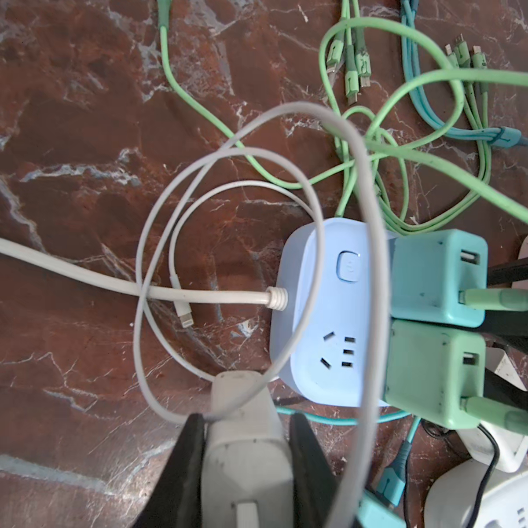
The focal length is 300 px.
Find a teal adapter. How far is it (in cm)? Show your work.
Location: (438, 266)
Opposite edges: (436, 322), (441, 231)
Span in the image = √((441 − 436)² + (322 − 231)²) = 91 px
True span ≈ 3.9 cm
Distance = focal length × true span ÷ span in the image = 300 × 3.9 ÷ 91 = 12.9 cm
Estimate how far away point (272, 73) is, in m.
0.194
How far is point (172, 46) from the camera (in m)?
0.174
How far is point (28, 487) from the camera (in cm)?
14.2
